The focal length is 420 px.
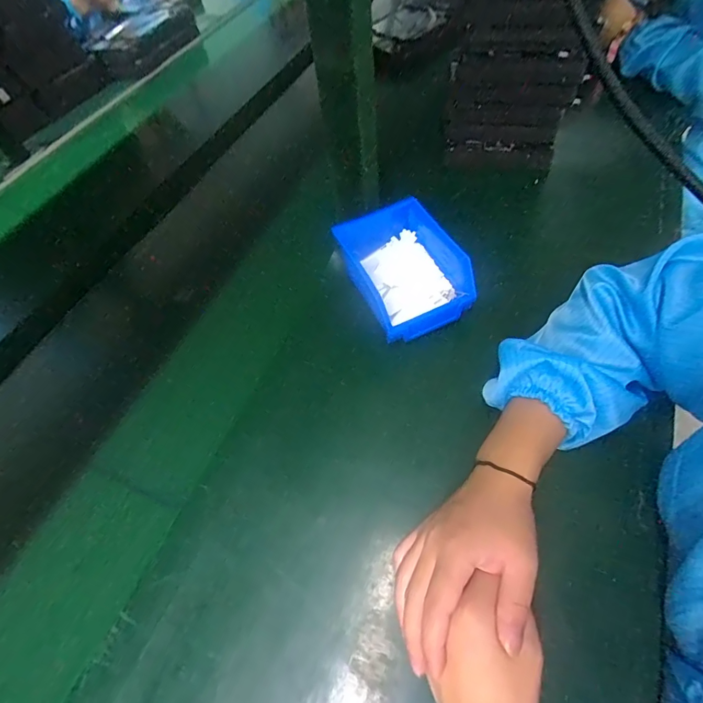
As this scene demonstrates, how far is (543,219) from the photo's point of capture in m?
0.830

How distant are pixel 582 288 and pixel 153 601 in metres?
0.473

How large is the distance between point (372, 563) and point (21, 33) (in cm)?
108.7

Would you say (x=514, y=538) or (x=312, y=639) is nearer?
(x=514, y=538)

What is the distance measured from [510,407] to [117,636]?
378mm

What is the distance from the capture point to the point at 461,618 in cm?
27.5

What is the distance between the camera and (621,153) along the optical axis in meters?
0.719

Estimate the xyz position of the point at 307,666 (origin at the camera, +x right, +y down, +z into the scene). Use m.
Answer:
(-0.033, 0.238, 0.317)

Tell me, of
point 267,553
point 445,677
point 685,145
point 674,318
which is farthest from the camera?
point 685,145

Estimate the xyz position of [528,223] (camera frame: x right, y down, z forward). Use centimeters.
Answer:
(33.7, -24.3, 79.8)

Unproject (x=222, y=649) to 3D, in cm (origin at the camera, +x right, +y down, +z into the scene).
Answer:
(-10.1, 23.3, 32.7)

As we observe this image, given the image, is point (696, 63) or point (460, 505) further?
point (696, 63)

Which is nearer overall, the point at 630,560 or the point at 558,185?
the point at 630,560

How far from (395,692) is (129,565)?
0.246 m

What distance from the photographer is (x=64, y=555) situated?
40.0cm

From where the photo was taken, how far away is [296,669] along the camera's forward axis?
317 millimetres

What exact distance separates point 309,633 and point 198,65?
1.344 meters

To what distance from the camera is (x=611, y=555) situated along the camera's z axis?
341 mm

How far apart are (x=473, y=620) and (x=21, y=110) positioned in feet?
3.614

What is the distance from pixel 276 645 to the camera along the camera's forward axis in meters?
0.326

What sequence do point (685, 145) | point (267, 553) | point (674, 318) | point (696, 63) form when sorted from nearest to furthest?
1. point (674, 318)
2. point (267, 553)
3. point (696, 63)
4. point (685, 145)

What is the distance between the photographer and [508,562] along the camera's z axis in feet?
0.945

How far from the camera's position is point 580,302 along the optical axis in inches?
15.52
